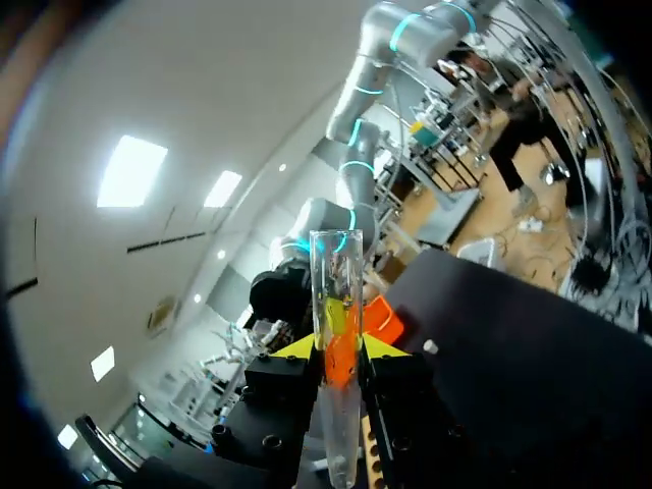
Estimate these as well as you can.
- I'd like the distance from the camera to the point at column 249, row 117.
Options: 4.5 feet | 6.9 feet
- 6.9 feet
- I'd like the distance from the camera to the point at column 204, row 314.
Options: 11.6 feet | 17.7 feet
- 17.7 feet
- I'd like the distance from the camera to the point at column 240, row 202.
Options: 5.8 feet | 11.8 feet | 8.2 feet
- 11.8 feet
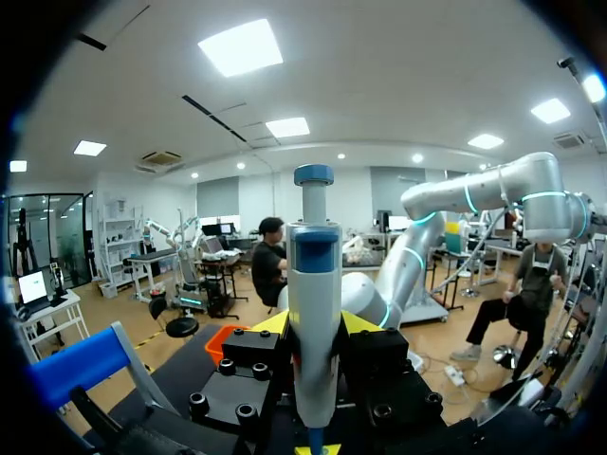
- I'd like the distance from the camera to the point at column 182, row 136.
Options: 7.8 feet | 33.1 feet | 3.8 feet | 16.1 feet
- 7.8 feet
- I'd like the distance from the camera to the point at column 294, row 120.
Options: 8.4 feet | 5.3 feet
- 8.4 feet
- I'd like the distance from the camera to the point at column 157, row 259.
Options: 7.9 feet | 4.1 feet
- 7.9 feet
